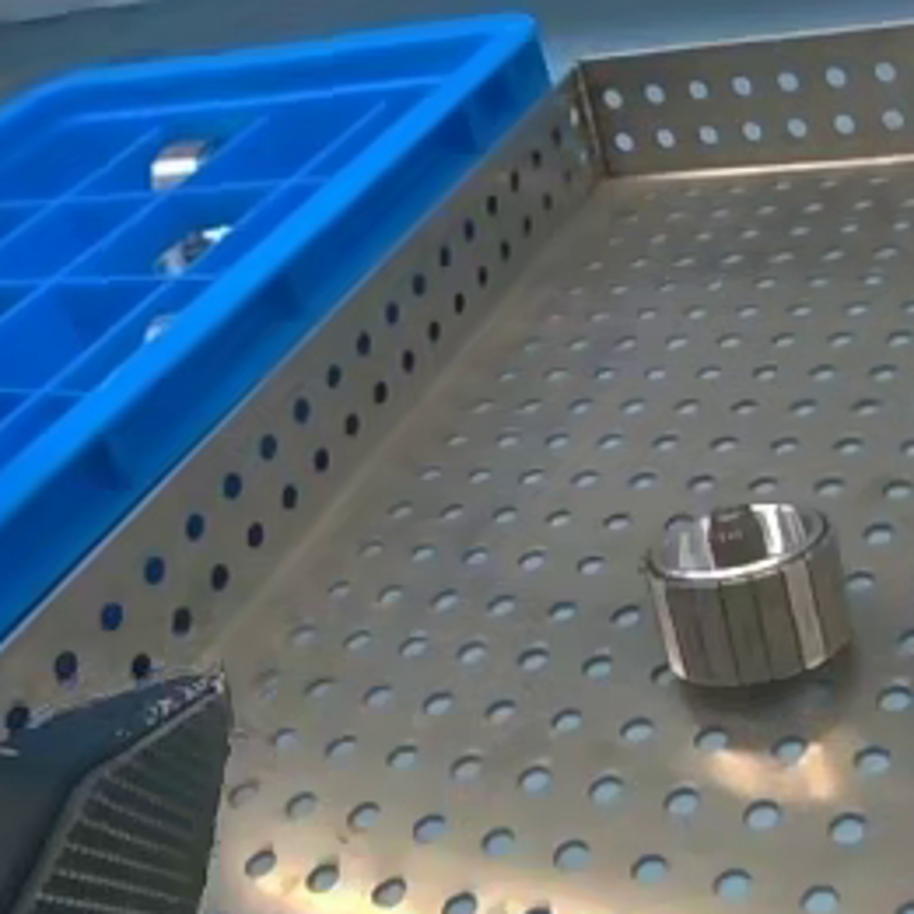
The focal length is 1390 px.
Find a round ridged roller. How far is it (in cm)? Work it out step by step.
Location: (747, 579)
Edge pixels: (655, 615), (843, 573)
Span in pixels = √((843 − 655)² + (615 − 573)²) = 193 px
Actual span ≈ 3.8 cm
Depth = focal length × actual span ÷ span in pixels = 1390 × 3.8 ÷ 193 = 27.4 cm
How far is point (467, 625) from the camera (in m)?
0.33
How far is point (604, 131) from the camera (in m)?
0.49
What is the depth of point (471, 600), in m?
0.34
